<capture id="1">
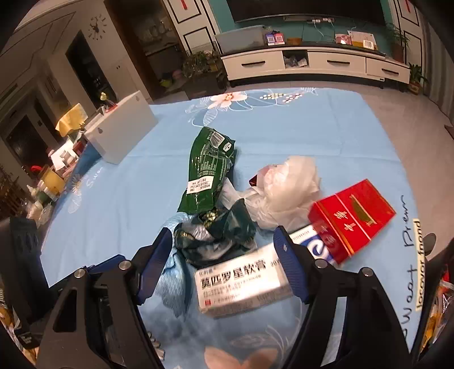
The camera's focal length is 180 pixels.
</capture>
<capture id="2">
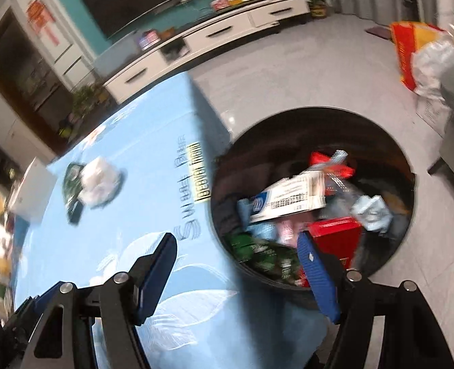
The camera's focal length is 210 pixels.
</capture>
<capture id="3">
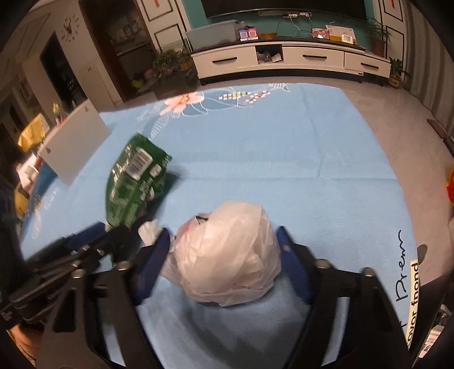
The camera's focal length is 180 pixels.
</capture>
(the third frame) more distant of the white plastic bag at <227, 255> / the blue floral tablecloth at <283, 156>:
the blue floral tablecloth
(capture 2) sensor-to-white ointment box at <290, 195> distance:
22.7 centimeters
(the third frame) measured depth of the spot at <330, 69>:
113.7 centimeters
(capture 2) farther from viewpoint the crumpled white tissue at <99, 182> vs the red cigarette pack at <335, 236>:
the crumpled white tissue
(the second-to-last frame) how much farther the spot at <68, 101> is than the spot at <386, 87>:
202.5 centimeters
